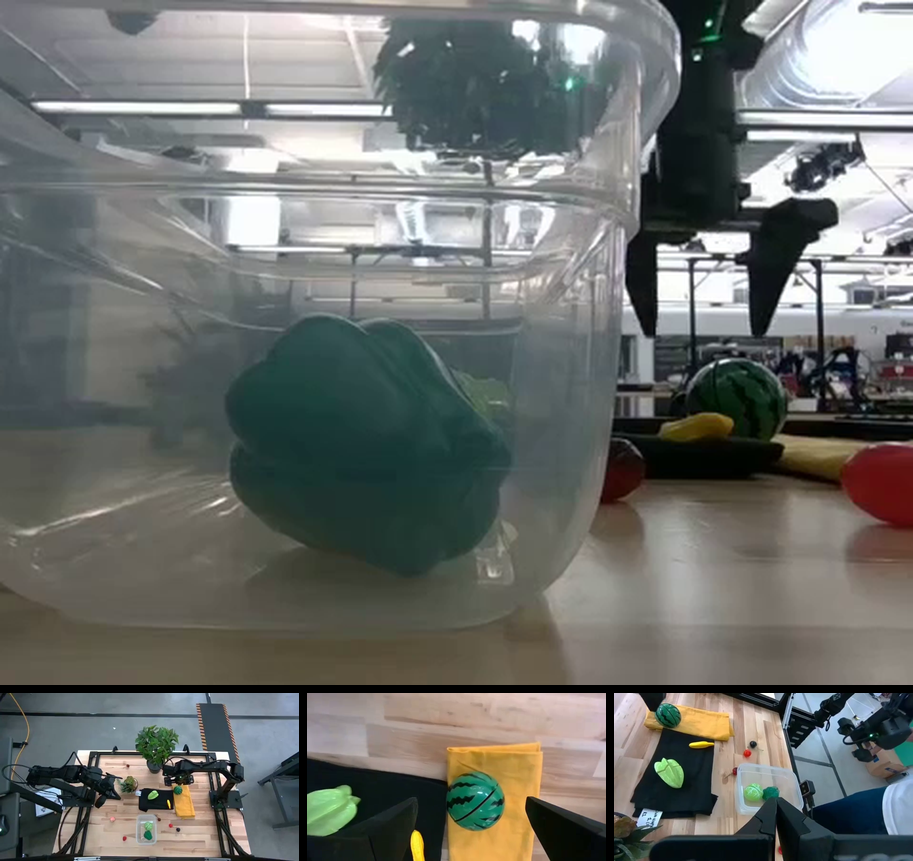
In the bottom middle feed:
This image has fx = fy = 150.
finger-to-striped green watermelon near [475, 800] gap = 2.7 cm
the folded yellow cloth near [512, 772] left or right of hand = right
